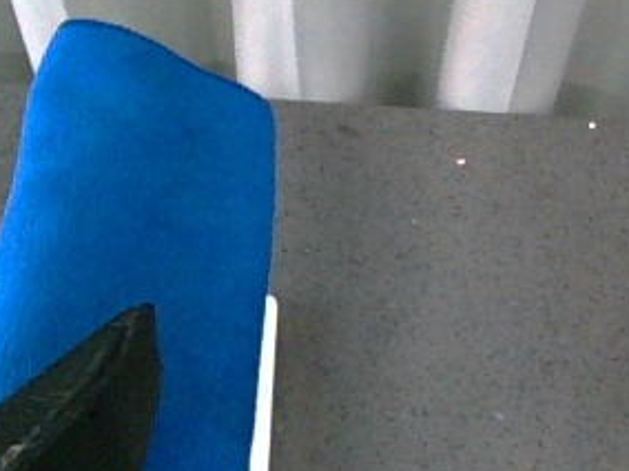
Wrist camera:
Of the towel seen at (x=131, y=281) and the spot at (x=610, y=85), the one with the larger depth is the spot at (x=610, y=85).
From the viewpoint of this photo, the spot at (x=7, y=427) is 8.2 cm away.
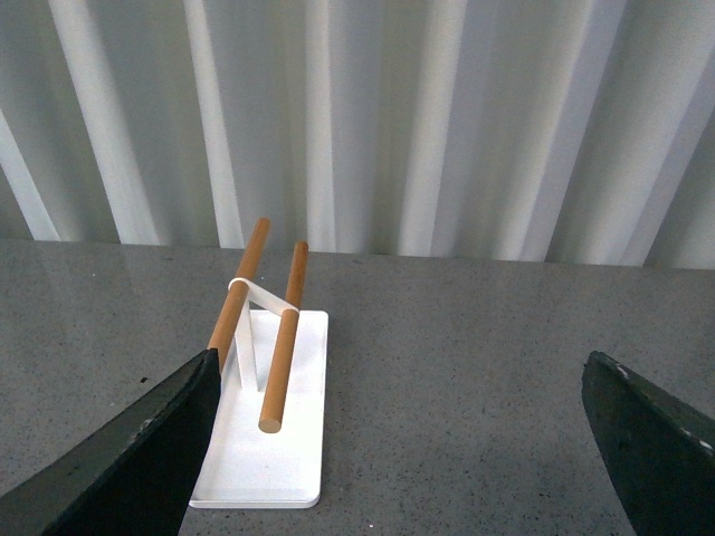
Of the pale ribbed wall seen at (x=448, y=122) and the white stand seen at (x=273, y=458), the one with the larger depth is the pale ribbed wall.
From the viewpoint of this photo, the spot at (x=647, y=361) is 51.8 cm away.
